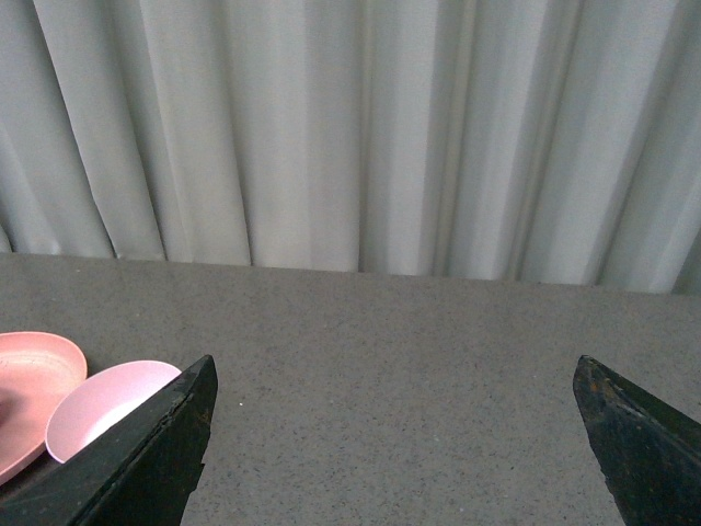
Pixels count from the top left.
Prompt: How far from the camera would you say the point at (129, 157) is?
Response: about 615 millimeters

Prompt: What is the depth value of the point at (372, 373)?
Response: about 502 millimeters

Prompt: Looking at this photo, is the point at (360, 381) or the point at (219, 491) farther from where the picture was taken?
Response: the point at (360, 381)

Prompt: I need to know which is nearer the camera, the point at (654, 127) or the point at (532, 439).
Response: the point at (532, 439)

